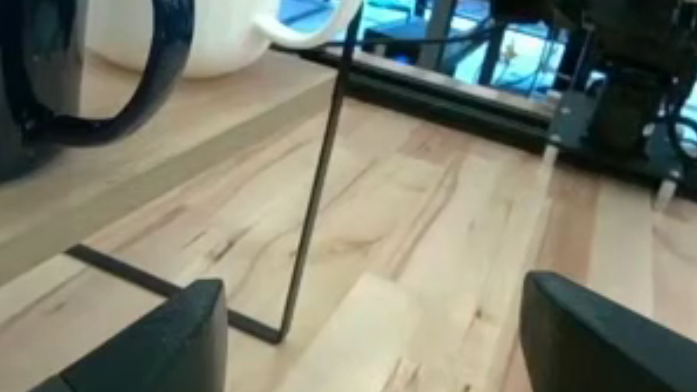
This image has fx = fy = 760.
Query: Can you tell how far the spot at pixel (x=376, y=116) is from the camera? A rough figure will do. Say it as you would aloud.
Result: seventy-seven centimetres
Query: Depth estimate for the spot at pixel (x=92, y=388), please. A rough figure will do. Say it as you would aloud.
Result: seven centimetres
Query: depth from camera for the spot at pixel (x=442, y=123)
A rough figure will do. Say it as you would aloud.
Result: seventy-nine centimetres
Query: I want to know how far the spot at pixel (x=510, y=273) is from the spot at pixel (x=442, y=123). A rough figure will do. Say it as you would aloud.
Result: thirty centimetres
Query: Estimate, in the real 3D scene, the distance from the spot at pixel (x=498, y=273) to the spot at pixel (x=29, y=296). A rough figure will do. Say it as you would aloud.
Result: thirty centimetres
Query: Looking at this photo, is the spot at pixel (x=29, y=296) farther from the camera than the spot at pixel (x=510, y=273)? True or false?
Result: false
Query: depth from camera for the spot at pixel (x=10, y=367)
A rough figure will do. Say it as you would aloud.
Result: thirty-three centimetres
Query: Let me know whether the spot at pixel (x=498, y=273) is farther from the camera than 100 centimetres. True or false?
Result: false
